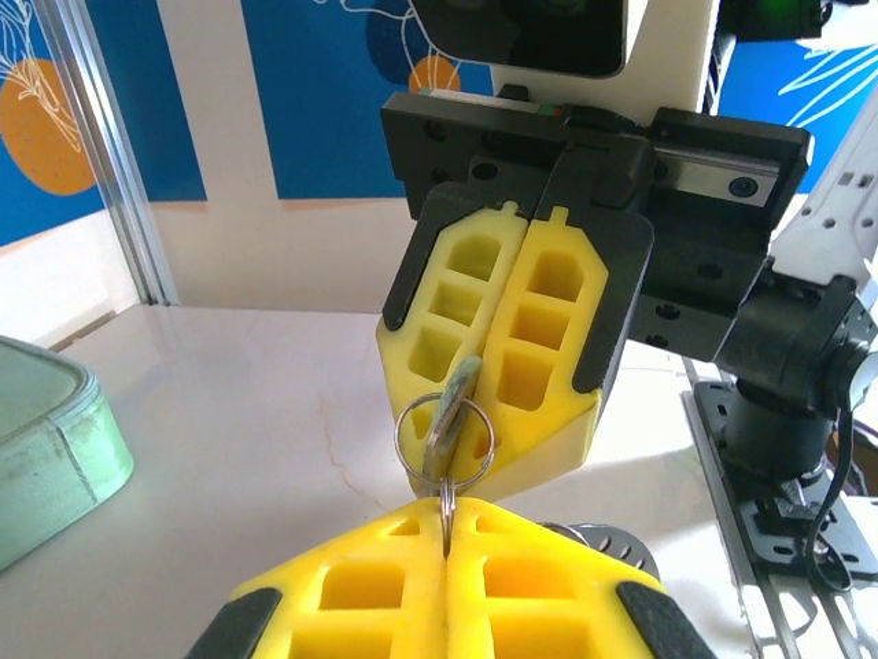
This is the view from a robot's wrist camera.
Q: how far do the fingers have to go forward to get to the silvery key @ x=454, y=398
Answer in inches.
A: Around 0.9 in to go.
